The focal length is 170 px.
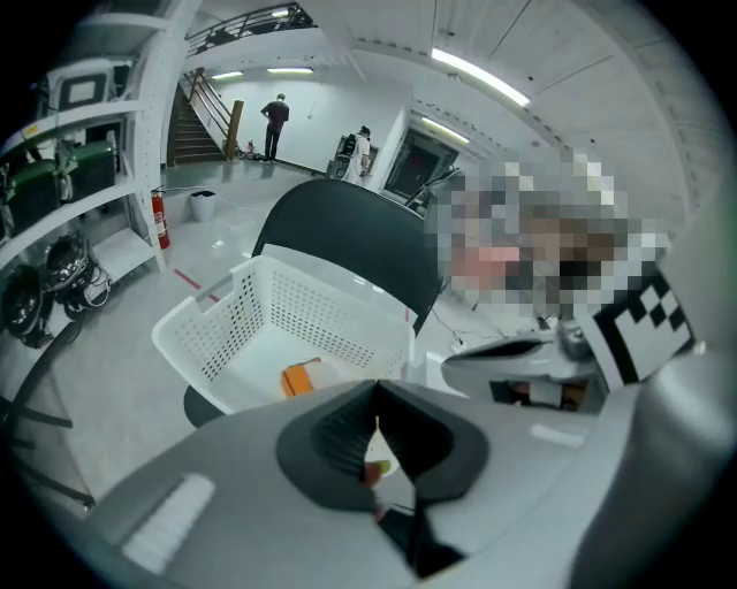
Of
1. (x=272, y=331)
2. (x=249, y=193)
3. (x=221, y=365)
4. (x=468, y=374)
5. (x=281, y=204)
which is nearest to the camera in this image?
(x=468, y=374)

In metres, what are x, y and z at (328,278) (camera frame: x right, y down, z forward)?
(-0.107, -0.038, 0.401)

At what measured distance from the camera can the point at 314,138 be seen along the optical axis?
117.18 inches

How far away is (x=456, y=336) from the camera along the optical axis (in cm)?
138.2

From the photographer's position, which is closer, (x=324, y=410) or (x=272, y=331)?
(x=324, y=410)

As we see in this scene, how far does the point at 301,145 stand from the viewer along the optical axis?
10.094 feet

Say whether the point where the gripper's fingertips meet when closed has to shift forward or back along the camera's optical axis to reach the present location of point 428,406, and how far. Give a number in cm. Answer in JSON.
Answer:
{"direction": "back", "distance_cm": 4.1}

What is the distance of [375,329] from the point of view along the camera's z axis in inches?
13.95

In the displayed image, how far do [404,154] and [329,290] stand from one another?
6.766 m

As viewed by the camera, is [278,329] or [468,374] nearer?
[468,374]

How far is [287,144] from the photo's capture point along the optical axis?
120.67 inches

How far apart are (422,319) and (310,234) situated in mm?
319

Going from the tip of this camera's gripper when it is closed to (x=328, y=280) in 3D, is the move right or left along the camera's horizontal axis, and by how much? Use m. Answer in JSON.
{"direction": "left", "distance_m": 0.115}

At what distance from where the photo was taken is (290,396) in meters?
0.283

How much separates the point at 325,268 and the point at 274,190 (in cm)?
283.0

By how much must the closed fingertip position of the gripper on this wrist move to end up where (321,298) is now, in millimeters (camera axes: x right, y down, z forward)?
(-114, -46, 234)

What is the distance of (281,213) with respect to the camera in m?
0.351

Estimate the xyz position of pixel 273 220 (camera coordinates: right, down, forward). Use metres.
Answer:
(-0.234, -0.175, 0.354)

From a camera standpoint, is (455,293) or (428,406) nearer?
(428,406)

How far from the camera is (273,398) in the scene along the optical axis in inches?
12.25

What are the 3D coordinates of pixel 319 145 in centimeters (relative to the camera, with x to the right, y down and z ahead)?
(-120.9, -333.1, 305.8)

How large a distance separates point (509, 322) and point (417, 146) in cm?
605.2

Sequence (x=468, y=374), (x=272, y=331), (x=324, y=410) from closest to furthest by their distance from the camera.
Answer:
(x=324, y=410)
(x=468, y=374)
(x=272, y=331)

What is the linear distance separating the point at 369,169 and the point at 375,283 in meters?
3.948

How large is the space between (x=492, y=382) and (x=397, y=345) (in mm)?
244

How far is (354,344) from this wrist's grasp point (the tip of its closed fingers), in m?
0.297

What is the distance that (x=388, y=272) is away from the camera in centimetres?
38.0
